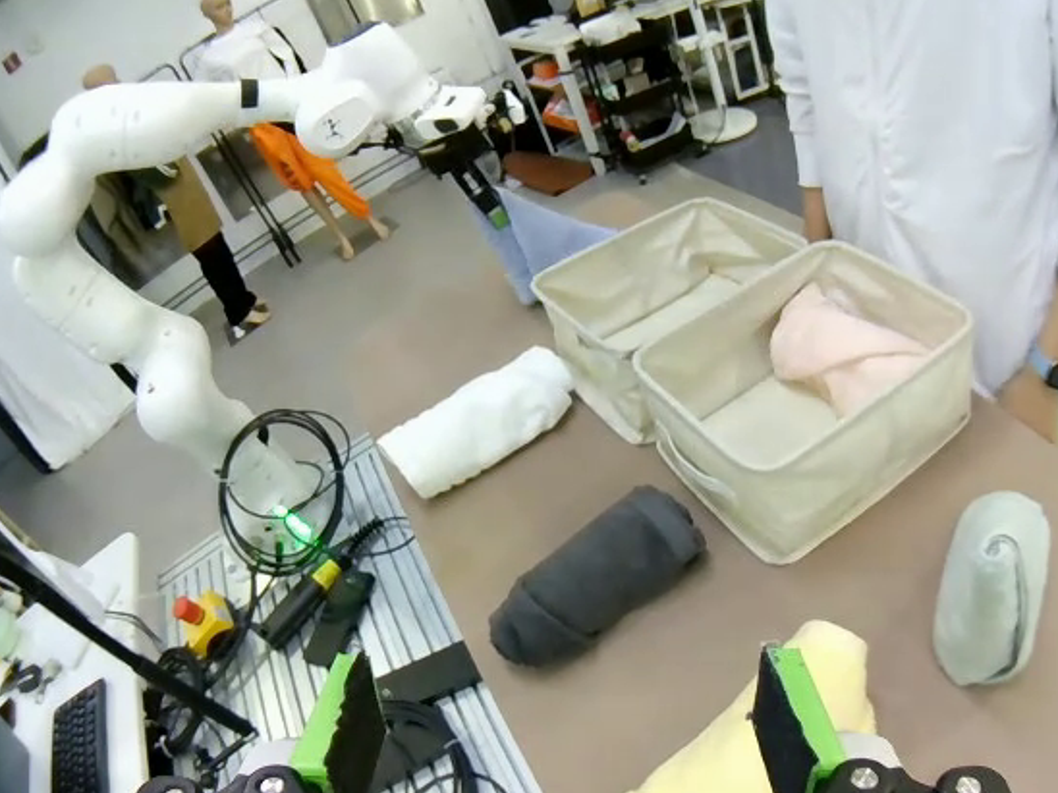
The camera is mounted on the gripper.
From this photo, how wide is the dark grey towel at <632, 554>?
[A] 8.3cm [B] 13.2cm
A
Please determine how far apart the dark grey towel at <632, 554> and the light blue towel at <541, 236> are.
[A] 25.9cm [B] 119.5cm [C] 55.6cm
C
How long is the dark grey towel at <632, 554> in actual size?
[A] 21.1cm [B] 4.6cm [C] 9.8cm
A
